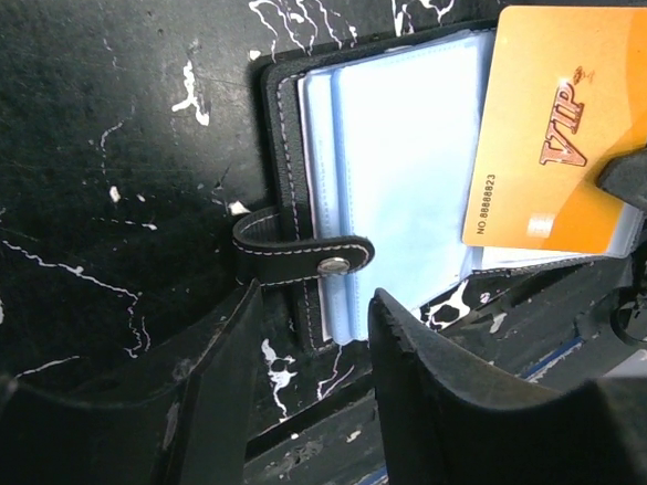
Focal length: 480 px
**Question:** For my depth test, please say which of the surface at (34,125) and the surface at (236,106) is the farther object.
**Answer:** The surface at (236,106)

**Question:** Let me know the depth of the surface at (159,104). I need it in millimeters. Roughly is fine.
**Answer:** Approx. 117 mm

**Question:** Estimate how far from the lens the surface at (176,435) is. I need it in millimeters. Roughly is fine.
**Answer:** Approx. 60 mm

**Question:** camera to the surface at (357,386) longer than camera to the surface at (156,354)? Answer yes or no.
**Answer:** Yes

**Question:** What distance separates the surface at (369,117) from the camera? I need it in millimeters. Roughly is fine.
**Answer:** Approx. 137 mm

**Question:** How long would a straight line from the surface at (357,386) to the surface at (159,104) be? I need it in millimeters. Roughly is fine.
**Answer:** Approx. 147 mm

